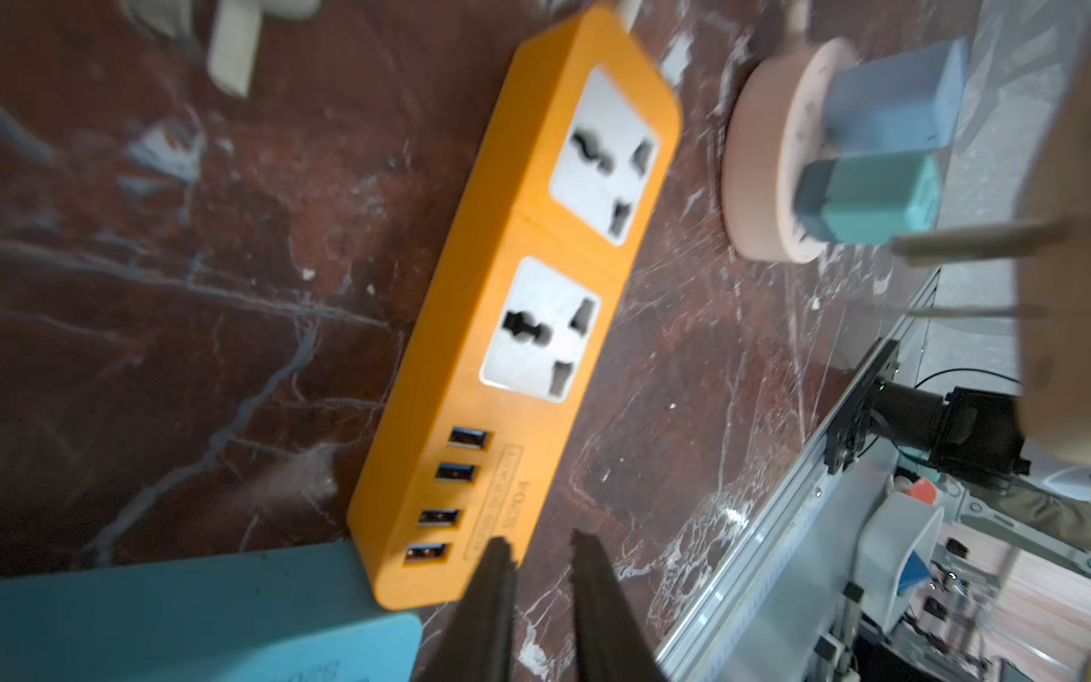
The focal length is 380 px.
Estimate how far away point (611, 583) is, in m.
0.076
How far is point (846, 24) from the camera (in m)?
0.247
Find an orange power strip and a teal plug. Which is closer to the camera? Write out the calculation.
Orange power strip: at (581, 136), depth ≈ 10.5 cm
Teal plug: at (865, 200), depth ≈ 16.7 cm
Compare the depths: 10.5 < 16.7
Answer: orange power strip
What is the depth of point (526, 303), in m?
0.105
